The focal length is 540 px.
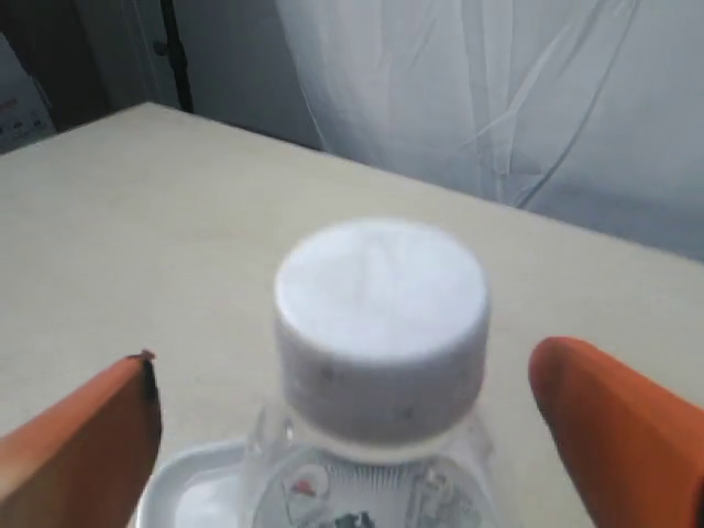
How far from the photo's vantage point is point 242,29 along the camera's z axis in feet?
2.68

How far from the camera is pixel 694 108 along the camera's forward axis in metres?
0.47

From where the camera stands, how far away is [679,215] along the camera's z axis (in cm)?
51.6

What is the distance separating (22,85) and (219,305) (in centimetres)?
132.1

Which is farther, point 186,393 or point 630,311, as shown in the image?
point 630,311

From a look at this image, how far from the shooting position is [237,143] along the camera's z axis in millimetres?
738

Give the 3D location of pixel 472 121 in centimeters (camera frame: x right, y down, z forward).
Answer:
(13.5, -13.3, 60.3)

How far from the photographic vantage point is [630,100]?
496 mm

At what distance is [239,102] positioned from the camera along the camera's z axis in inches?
36.19

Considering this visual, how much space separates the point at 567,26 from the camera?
499 millimetres

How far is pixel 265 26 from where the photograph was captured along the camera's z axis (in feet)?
2.55

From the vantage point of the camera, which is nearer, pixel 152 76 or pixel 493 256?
pixel 493 256

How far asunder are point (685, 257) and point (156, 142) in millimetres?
650

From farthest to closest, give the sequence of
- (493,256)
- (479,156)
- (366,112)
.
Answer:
(366,112) → (479,156) → (493,256)

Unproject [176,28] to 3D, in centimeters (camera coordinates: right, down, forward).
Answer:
(-27.6, -33.8, 86.8)

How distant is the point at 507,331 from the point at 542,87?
26.3 centimetres

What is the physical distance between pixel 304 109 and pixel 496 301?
47.3 cm

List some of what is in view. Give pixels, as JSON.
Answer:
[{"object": "white cap", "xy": [381, 318]}]
